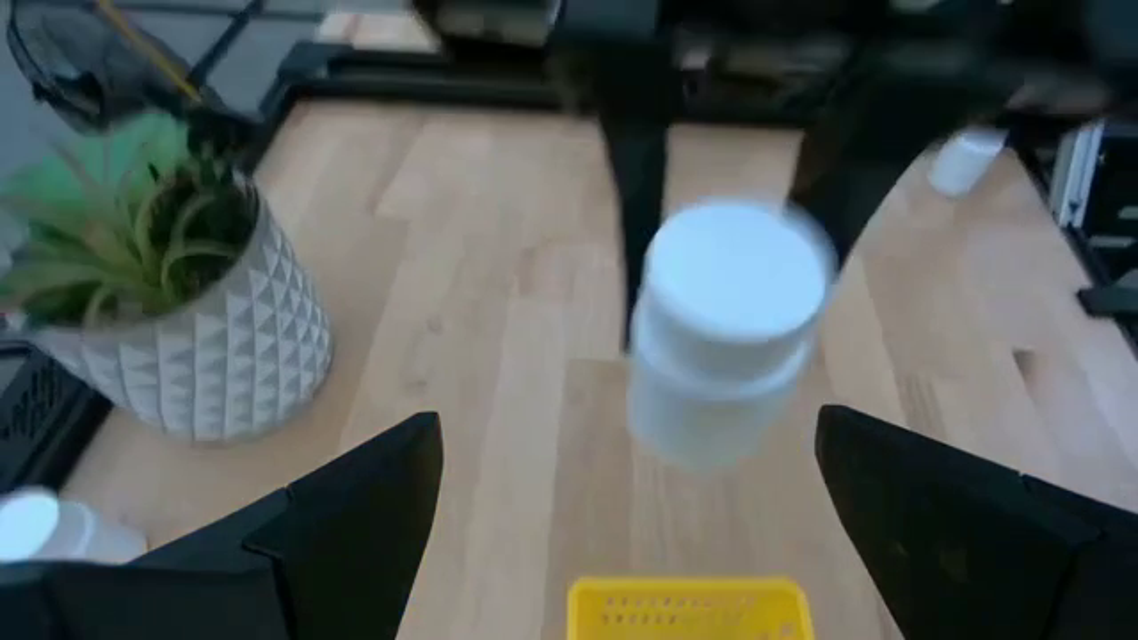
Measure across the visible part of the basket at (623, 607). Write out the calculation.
Real size ≈ 11.1 cm
Opposite edges: (569, 608), (808, 608)
Apparent size = 808 - 569 = 239 px
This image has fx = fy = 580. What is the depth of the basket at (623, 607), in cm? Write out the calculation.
Depth = focal length * real size / apparent size = 580 * 11.1 / 239 = 26.9 cm
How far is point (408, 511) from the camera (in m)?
0.09
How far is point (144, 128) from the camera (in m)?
0.31
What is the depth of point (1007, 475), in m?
0.07
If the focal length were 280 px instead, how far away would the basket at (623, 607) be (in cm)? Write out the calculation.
Depth = focal length * real size / apparent size = 280 * 11.1 / 239 = 13.0 cm
